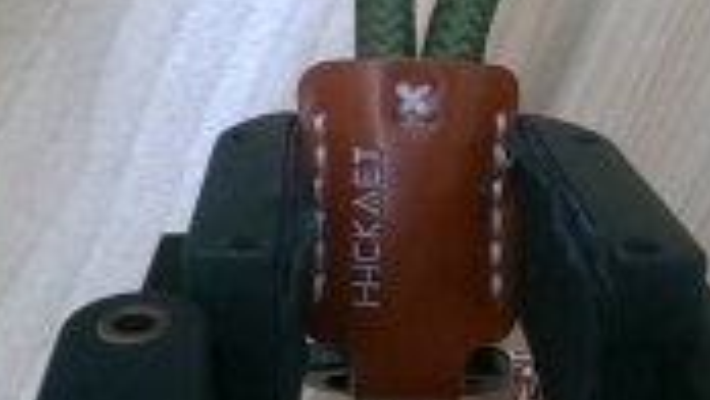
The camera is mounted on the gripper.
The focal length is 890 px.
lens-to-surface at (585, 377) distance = 8.0 centimetres
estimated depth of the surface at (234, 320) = 7.9 centimetres
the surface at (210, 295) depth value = 7.9 centimetres
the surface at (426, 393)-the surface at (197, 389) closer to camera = the surface at (197, 389)
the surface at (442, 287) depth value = 9.2 centimetres
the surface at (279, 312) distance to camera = 7.9 centimetres
